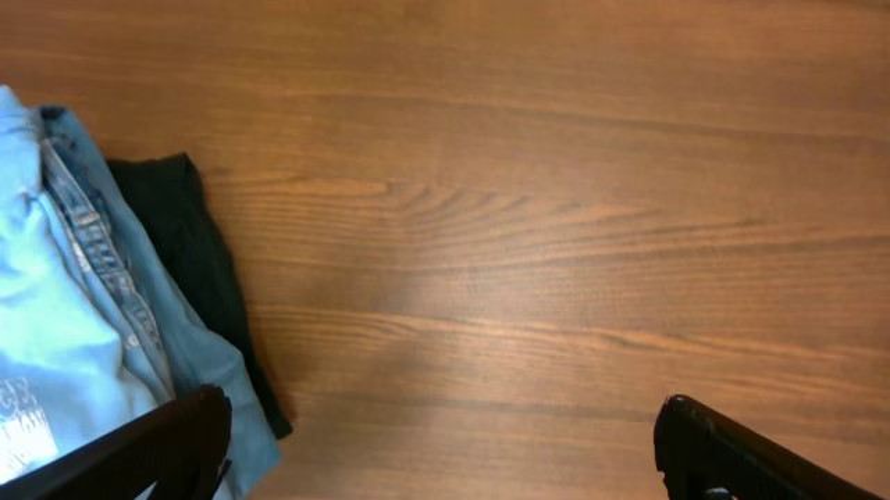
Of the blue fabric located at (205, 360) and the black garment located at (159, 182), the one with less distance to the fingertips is the blue fabric.
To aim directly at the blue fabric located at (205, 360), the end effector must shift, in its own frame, down.
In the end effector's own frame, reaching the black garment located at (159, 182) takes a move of 22.8 cm to the left, 3.5 cm down and 27.2 cm forward.
